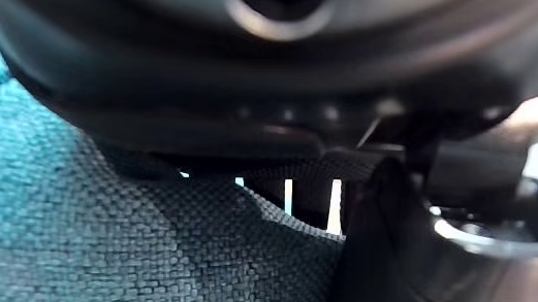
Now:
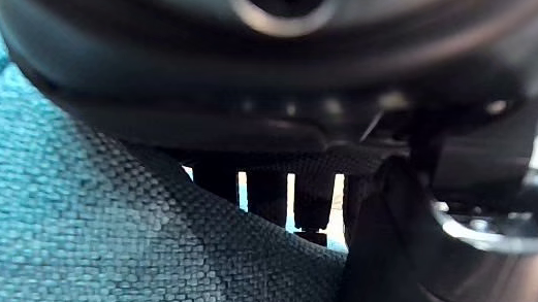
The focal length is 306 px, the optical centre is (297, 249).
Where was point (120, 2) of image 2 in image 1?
on the gripper
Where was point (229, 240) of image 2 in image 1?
moved
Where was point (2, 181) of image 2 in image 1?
moved
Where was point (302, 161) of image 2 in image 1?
on the gripper
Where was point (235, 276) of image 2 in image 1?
moved
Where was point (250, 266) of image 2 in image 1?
moved
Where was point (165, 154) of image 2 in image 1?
on the gripper
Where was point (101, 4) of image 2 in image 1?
on the gripper
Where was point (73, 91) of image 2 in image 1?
on the gripper
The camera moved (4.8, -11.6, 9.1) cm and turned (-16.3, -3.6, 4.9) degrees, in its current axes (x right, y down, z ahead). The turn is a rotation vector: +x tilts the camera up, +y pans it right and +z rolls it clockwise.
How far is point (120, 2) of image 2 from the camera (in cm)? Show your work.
In image 1: it moves with the camera, so can't triangulate
Depth ≈ 3.7 cm
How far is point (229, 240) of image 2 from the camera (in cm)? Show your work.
In image 1: it moved, so can't triangulate
Depth ≈ 6.5 cm
